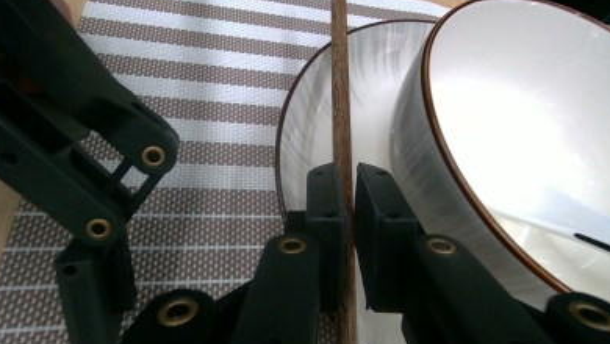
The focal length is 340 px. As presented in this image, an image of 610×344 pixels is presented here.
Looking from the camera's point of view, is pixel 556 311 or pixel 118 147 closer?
pixel 556 311

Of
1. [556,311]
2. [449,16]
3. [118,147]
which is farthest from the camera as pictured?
[449,16]

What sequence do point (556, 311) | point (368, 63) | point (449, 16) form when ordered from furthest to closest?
1. point (368, 63)
2. point (449, 16)
3. point (556, 311)

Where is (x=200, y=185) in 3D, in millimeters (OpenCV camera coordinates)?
(-43, 6, 142)

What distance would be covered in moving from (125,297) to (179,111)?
8.8 centimetres

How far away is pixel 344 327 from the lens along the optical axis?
0.277ft

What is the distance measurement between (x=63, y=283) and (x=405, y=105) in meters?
0.101

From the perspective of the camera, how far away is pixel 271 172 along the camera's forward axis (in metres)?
0.152

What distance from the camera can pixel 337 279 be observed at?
77 millimetres

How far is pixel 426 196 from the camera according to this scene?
8.4 centimetres

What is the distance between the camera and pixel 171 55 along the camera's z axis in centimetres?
17.0

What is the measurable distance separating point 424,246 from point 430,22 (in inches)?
5.89

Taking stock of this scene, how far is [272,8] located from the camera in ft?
0.667

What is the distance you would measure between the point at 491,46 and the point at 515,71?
16 millimetres

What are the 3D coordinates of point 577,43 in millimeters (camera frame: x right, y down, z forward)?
(102, -49, 125)

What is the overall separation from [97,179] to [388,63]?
138 millimetres

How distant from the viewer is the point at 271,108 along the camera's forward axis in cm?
16.8

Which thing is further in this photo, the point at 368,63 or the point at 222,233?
the point at 368,63

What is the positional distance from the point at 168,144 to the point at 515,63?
12.9 centimetres

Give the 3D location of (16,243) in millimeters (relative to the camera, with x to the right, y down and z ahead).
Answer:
(-99, 24, 118)

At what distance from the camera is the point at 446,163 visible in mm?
82

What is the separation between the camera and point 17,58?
2.61 inches
